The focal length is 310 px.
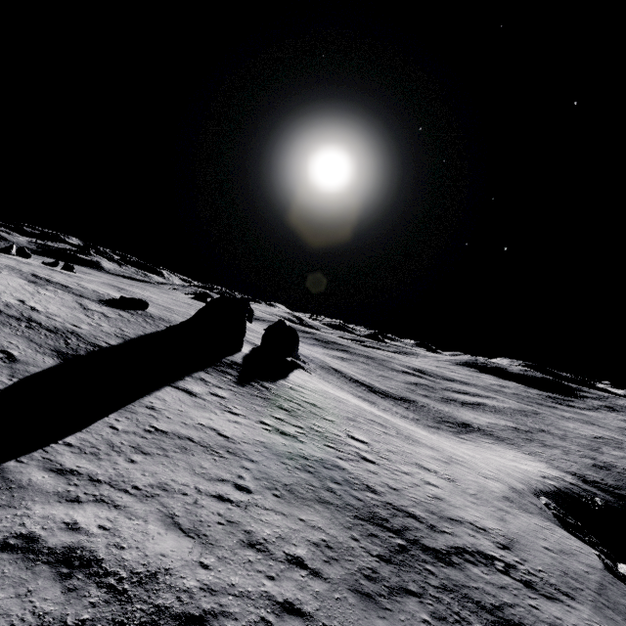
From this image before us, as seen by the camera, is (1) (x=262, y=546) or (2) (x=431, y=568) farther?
(2) (x=431, y=568)

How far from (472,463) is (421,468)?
12206 millimetres

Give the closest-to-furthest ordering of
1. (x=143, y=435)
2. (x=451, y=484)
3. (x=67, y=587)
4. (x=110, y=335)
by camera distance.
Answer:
(x=67, y=587), (x=143, y=435), (x=451, y=484), (x=110, y=335)

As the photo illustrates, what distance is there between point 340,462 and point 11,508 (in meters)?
12.8

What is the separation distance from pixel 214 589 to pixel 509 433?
82679 mm

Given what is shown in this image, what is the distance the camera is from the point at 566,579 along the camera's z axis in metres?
12.8

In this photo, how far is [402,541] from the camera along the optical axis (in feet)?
38.3

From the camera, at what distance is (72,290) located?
35.2 meters

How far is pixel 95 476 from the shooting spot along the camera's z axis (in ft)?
32.7

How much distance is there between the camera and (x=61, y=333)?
2073 cm

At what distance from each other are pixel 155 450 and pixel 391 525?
982cm

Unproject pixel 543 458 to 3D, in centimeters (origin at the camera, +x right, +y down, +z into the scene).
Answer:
(4328, 2729, 5881)

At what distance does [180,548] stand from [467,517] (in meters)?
13.4

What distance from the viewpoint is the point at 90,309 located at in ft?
95.5

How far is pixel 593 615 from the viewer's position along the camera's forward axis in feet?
36.6

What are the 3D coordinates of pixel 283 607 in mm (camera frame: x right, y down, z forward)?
(-727, 7184, 7625)

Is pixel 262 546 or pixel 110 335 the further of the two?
pixel 110 335

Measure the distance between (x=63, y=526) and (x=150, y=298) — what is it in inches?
2091

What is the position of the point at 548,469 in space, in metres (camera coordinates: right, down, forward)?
(38.66, 25.80, 51.44)

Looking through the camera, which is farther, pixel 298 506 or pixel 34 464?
pixel 298 506

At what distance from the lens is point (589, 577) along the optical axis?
13617mm

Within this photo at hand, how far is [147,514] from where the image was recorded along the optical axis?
910 cm

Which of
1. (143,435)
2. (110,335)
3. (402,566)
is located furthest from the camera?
(110,335)
